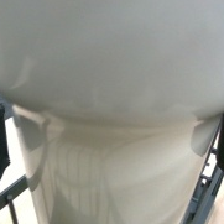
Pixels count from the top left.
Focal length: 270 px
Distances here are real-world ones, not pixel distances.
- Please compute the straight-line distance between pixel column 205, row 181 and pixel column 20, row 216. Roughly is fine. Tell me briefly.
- Close to 0.19 metres.
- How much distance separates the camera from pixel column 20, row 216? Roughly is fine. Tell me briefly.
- The depth is 0.25 metres.
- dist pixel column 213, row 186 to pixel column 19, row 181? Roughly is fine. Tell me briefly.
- It's about 0.20 metres.
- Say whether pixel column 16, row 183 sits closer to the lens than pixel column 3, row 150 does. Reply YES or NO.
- NO.
